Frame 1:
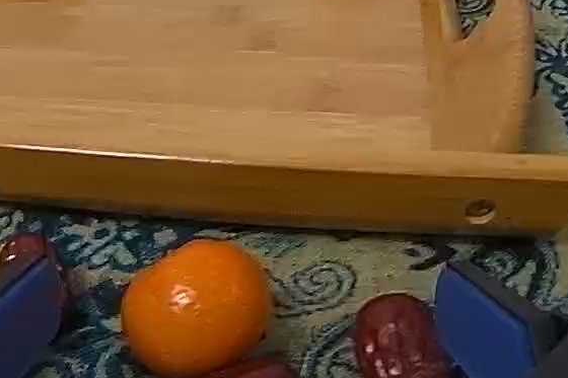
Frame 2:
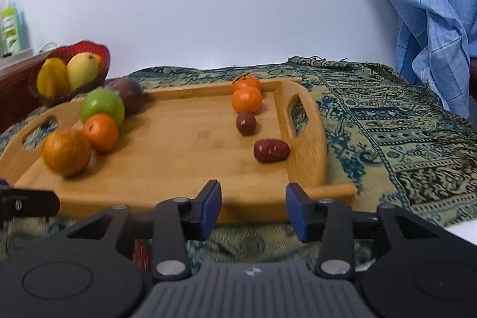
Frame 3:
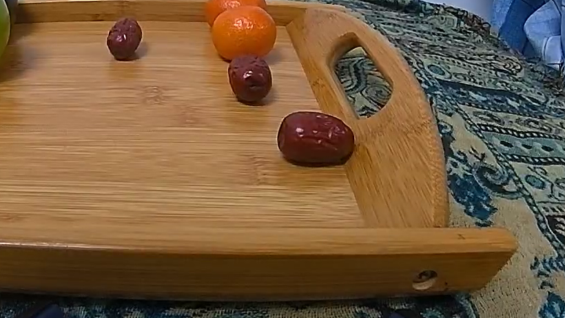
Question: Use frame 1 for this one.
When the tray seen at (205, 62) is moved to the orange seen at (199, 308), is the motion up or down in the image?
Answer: down

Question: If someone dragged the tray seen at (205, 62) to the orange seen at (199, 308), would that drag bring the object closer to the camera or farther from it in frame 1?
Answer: closer

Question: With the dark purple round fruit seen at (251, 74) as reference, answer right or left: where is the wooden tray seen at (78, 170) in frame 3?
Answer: left

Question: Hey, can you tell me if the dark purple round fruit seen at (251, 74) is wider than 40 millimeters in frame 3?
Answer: Nope.

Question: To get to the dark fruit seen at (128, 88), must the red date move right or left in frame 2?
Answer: left

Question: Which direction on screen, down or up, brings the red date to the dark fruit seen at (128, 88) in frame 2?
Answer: up

